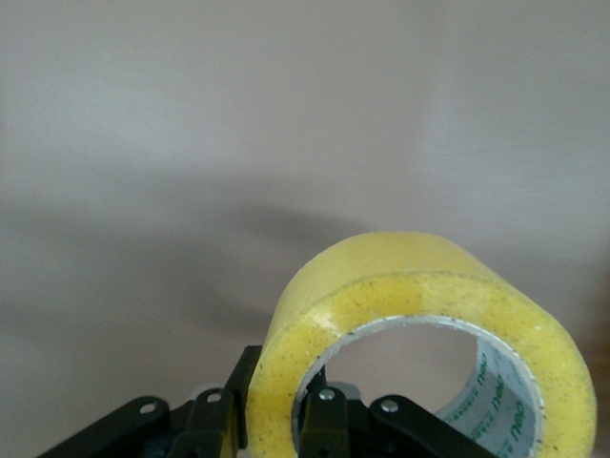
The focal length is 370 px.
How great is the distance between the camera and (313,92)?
296mm

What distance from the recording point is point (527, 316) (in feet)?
0.36

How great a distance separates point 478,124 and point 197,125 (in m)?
0.23

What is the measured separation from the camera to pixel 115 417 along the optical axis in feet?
0.35

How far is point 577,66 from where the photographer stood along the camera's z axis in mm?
272

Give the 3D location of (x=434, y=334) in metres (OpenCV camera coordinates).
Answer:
(0.104, 0.085, 0.302)

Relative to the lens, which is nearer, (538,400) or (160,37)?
(538,400)

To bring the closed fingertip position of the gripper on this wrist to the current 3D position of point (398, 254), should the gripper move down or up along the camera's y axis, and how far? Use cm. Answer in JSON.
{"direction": "up", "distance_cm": 5.1}

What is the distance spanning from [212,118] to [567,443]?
296mm

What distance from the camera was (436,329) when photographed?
0.30 m

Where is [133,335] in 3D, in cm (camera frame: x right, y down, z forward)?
(-15.9, 9.6, 33.5)

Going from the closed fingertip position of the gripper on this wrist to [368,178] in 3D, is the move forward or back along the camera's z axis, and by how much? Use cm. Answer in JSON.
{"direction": "forward", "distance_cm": 13.5}

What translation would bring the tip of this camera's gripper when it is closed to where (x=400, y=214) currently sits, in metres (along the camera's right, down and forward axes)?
(0.086, -0.073, 0.134)

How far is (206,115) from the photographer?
30.6 centimetres

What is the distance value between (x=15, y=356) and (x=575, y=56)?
1.798 feet

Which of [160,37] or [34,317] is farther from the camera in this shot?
[34,317]

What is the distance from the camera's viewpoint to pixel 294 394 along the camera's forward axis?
0.400ft

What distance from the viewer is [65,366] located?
34.7cm

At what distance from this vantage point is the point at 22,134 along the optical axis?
1.072 feet

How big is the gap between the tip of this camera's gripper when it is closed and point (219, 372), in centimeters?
19.1

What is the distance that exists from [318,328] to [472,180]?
22.4cm

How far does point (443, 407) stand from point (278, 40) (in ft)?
0.91

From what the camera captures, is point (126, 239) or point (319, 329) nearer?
point (319, 329)

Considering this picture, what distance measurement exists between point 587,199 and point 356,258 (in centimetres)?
24.6

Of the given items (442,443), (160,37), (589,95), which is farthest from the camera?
(160,37)

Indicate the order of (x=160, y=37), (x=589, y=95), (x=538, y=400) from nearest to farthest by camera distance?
(x=538, y=400) → (x=589, y=95) → (x=160, y=37)

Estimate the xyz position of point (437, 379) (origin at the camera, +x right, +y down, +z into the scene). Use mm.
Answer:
(108, 124, 305)
